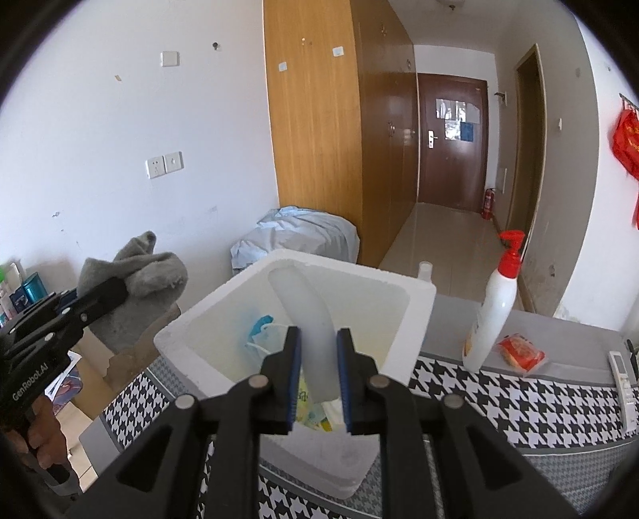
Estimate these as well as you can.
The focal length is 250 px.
Compare the red cap at (510,265) with the pale curved strip at (304,296): which one is closer to the camera?
Comparing the red cap at (510,265) with the pale curved strip at (304,296), the nearer to the camera is the pale curved strip.

How far does the camera sit from the sock at (136,276)?
The camera is separated from the sock at (136,276) by 119 mm.

Roughly how much farther back than the blue face mask at (264,331) is pixel (290,189)?
The difference in camera distance, pixel (290,189) minus the blue face mask at (264,331), is 1274 mm.

What distance separates the red packet at (521,353) from the camera?
The camera depth at the red packet at (521,353) is 256 mm.

Next, the distance between the red packet at (521,353) and the red cap at (510,265).
The estimated distance from the red cap at (510,265) to the red packet at (521,353) is 162 mm.

In this picture, how far from the camera is the white foam box at (352,268)?
The distance between the lens and the white foam box at (352,268) is 234 mm.

Out of pixel (351,139) and pixel (481,180), which is closer in?
Of pixel (351,139) and pixel (481,180), the one in front from the camera's view is pixel (351,139).

Say the depth of pixel (465,234).
Pixel (465,234) lies at roughly 2433 mm from the camera.

